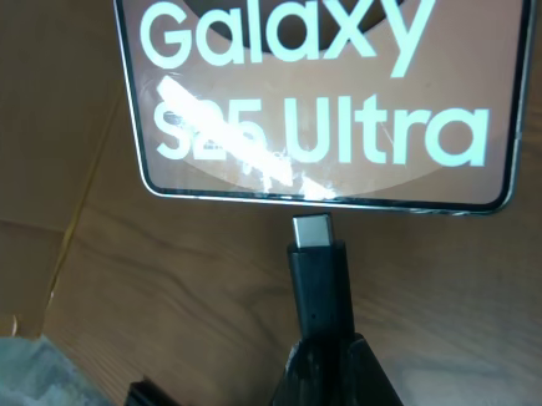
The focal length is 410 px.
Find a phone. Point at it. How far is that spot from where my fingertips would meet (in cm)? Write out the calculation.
Where the fingertips would meet: at (318, 371), depth ≈ 9.5 cm
Phone: at (338, 103), depth ≈ 7.3 cm
Forward = object depth - fingertip depth = 7.3 - 9.5 = -2.2 cm
Right of the fingertips ≈ 0.4 cm
Down from the fingertips ≈ -5.6 cm
Distance = √(forward² + right² + down²) = √((-2.2)² + 0.4² + (-5.6)²) = 6.0 cm
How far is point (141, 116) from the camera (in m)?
0.08
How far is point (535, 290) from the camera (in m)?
0.33
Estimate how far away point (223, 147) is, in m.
0.08
